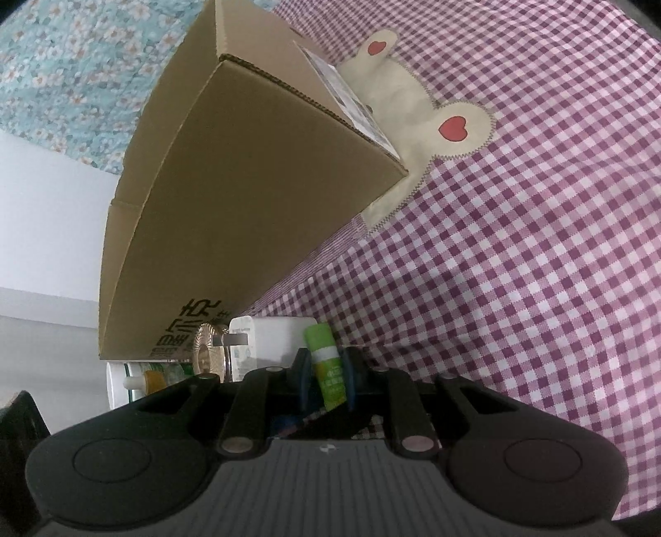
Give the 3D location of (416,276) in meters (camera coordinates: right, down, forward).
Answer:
(0.042, -0.002, 0.142)

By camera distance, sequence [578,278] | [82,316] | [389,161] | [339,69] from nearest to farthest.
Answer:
[578,278] < [389,161] < [339,69] < [82,316]

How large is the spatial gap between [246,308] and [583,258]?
221 mm

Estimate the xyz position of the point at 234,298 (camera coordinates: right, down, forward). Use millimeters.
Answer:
(-67, 11, 213)

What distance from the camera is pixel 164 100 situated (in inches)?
9.40

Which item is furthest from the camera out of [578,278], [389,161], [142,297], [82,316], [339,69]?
[82,316]

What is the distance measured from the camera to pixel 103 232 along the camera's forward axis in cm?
78.7

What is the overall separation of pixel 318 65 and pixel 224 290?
0.513 feet

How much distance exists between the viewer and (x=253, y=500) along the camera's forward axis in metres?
0.04

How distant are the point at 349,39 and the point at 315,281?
20.4 centimetres

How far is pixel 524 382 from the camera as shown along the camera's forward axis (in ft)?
0.33

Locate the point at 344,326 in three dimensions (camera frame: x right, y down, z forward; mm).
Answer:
(9, 24, 170)

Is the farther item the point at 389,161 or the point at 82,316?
the point at 82,316

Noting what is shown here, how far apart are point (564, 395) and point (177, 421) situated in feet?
0.42

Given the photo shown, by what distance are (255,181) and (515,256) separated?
11.2 cm

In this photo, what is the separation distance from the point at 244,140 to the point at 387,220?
0.277 feet

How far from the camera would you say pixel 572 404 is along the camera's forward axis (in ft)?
0.27

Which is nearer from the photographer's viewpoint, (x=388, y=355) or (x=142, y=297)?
(x=388, y=355)

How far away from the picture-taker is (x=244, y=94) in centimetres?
8.5

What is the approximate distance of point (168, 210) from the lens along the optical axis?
117mm

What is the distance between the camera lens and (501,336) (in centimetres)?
10.9

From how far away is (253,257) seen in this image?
17.5 cm

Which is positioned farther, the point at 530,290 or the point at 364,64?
the point at 364,64
